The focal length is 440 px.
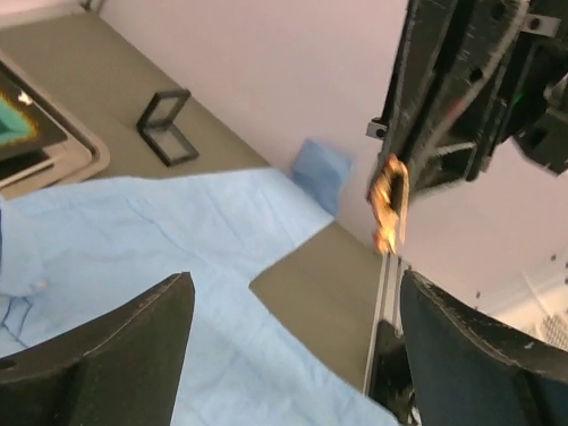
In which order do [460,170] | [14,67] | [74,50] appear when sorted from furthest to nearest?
[74,50], [14,67], [460,170]

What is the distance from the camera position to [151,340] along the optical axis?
10.7cm

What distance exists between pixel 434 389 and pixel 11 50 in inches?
27.65

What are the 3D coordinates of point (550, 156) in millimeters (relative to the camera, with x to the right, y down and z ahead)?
(207, -43, 339)

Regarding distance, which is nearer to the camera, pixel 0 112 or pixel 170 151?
pixel 0 112

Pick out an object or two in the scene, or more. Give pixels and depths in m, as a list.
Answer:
- shirt [219, 343]: 0.512 m
- brooch [386, 201]: 0.215 m

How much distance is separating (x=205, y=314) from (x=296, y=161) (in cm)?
42.9

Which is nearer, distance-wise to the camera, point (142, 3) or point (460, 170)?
point (460, 170)

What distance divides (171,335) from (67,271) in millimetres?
378

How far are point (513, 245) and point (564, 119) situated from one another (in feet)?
1.912

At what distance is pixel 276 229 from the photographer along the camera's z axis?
2.363ft

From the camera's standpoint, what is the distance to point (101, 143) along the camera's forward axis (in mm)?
589

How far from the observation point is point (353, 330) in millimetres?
686

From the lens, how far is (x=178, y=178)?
65.1 cm

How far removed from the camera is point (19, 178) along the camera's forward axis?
48.9 centimetres

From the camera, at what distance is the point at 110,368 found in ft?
0.275

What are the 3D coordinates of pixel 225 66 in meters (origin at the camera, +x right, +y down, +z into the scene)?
(-0.107, -0.267, 0.815)

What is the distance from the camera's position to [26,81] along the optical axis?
0.580 meters
